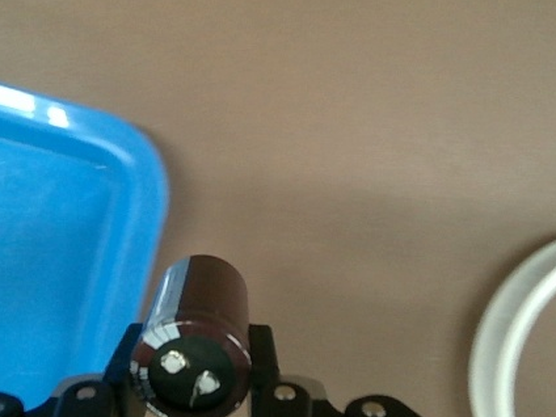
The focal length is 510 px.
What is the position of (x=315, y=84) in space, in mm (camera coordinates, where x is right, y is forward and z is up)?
(19, 261, 64)

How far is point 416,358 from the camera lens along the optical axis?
11.42 inches

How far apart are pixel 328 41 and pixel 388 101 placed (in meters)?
0.04

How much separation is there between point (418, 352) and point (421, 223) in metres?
0.07

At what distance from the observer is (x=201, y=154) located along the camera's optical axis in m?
0.25

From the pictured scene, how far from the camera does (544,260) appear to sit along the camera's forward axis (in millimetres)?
287

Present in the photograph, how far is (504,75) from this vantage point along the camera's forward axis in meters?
0.28

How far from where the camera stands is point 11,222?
233mm

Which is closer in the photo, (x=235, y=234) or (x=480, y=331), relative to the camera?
(x=235, y=234)

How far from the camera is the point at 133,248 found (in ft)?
0.72

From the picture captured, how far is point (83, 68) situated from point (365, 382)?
219mm

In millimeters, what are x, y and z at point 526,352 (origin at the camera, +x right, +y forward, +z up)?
(139, 305, -81)

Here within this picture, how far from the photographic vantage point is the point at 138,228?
21.8 centimetres

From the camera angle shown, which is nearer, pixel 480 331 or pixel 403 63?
pixel 403 63

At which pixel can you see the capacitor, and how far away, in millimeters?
(194, 341), 123 millimeters

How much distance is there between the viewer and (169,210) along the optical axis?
0.822ft

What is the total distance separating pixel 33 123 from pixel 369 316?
0.635 ft

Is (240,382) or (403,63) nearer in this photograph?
(240,382)
